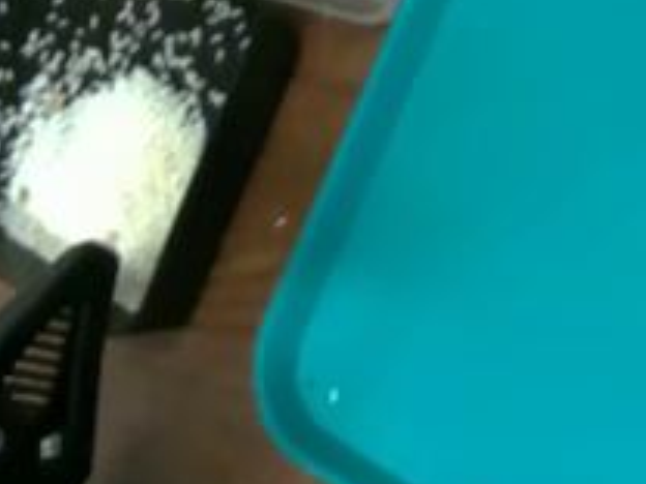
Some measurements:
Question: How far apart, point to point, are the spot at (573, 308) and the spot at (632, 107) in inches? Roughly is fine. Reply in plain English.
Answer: A string stretched from the spot at (573, 308) to the spot at (632, 107) would measure 3 inches.

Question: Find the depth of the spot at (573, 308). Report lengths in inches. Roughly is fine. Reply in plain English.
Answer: The estimated depth of the spot at (573, 308) from the camera is 16 inches.

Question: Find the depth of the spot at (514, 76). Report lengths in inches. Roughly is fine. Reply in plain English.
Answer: The range from the camera to the spot at (514, 76) is 17 inches.

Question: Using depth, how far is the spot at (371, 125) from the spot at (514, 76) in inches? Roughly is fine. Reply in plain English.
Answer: The spot at (514, 76) lies at a distance from the spot at (371, 125) of about 3 inches.

